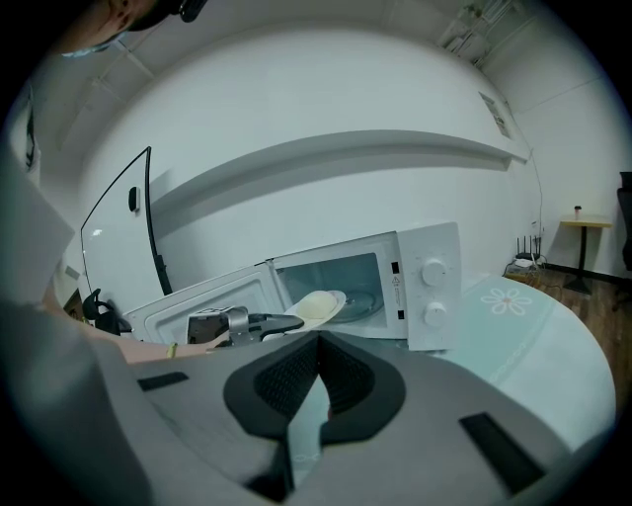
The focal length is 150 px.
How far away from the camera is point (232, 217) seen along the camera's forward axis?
0.74 meters

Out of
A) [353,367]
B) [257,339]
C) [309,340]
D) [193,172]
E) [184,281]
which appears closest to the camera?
[353,367]

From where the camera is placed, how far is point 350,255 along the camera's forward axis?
305 millimetres

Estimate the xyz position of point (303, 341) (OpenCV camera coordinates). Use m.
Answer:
(-0.009, 0.056, 0.087)

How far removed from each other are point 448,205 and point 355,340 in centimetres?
122.9

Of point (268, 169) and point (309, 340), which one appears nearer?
point (309, 340)

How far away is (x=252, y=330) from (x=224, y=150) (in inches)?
30.88

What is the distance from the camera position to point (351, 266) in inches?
22.76

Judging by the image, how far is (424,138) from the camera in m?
0.69

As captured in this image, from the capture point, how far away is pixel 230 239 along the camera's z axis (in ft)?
2.47

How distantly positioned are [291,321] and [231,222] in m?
0.72

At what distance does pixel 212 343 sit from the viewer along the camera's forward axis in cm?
16.3

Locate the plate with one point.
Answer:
(341, 302)

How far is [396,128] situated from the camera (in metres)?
0.60

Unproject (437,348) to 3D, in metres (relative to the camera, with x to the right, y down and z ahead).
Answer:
(0.237, 0.186, 0.218)

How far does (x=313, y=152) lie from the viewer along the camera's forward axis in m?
0.72

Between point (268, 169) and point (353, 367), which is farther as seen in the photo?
point (268, 169)

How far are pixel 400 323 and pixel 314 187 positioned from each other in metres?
0.73
